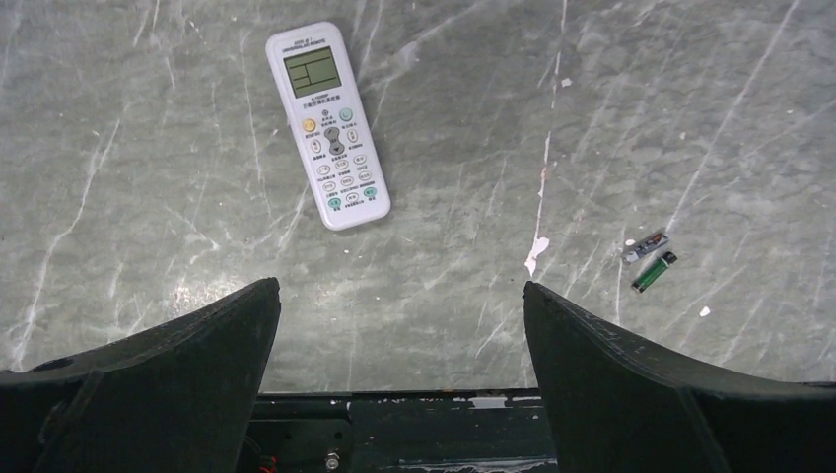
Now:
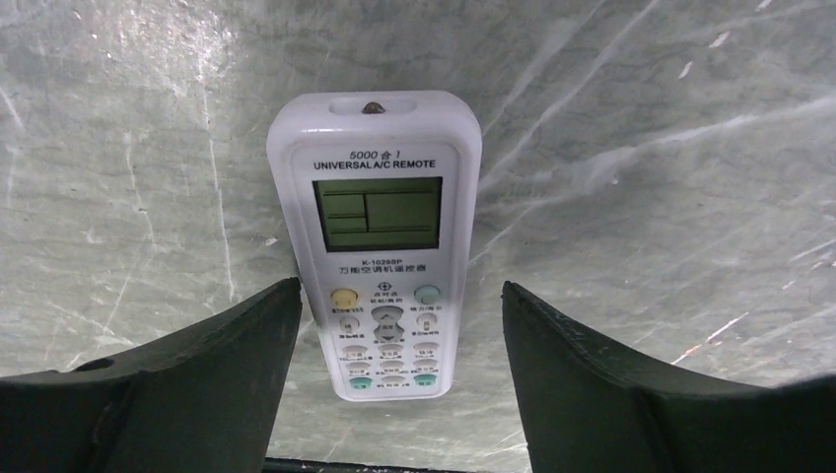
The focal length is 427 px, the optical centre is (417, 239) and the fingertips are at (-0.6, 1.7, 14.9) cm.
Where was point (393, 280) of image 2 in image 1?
[328, 108]
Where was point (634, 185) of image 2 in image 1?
[427, 60]
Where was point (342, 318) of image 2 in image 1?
[311, 142]
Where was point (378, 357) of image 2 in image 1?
[337, 174]
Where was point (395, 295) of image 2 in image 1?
[332, 118]
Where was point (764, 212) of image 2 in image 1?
[498, 61]
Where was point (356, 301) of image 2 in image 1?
[315, 126]
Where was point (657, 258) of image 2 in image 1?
[467, 101]
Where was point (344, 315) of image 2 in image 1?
[311, 139]
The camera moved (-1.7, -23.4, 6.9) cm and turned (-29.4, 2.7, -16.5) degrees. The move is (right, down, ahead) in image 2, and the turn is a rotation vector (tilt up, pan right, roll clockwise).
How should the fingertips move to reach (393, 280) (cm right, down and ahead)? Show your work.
In image 1: (328, 108)
Lens distortion: small
Without the rotation = (328, 108) rotated by (29.4, -2.7, 16.5) degrees = (365, -249)
Shift in y = -249 − 280 = -529 px
Pixels from centre = -249 − 239 = -488 px
Depth = (focal length × move down − pixels from centre × move ahead) ÷ shift = (427 × (-23.4) − (-488) × 6.9) ÷ (-529) = (-9991.8 − (-3367.2)) ÷ (-529) = -6624.6 ÷ (-529) = 12.5 cm
Right of the camera = (x − centre x) × depth ÷ focal length = (393 − 417) × 12.5 ÷ 427 = -0.7 cm
Down from the camera = (y − centre y) × depth ÷ focal length = (280 − 239) × 12.5 ÷ 427 = 1.2 cm
Offset = (right, down, depth) − fingertips = (-0.7, 1.2, 12.5) − (-0.6, 1.7, 14.9) = (-0.1, -0.5, -2.4) cm
Is that point where the fingertips would close? no
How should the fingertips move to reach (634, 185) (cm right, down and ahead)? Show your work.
In image 1: (427, 60)
Lens distortion: small
Without the rotation = (427, 60) rotated by (29.4, -2.7, 16.5) degrees = (524, -289)
Shift in y = -289 − 185 = -474 px
Pixels from centre = -289 − 239 = -528 px
Depth = (focal length × move down − pixels from centre × move ahead) ÷ shift = (427 × (-23.4) − (-528) × 6.9) ÷ (-474) = (-9991.8 − (-3643.2)) ÷ (-474) = -6348.6 ÷ (-474) = 13.4 cm
Right of the camera = (x − centre x) × depth ÷ focal length = (634 − 417) × 13.4 ÷ 427 = 6.8 cm
Down from the camera = (y − centre y) × depth ÷ focal length = (185 − 239) × 13.4 ÷ 427 = -1.7 cm
Offset = (right, down, depth) − fingertips = (6.8, -1.7, 13.4) − (-0.6, 1.7, 14.9) = (7.4, -3.4, -1.5) cm
Is that point where the fingertips would close? no
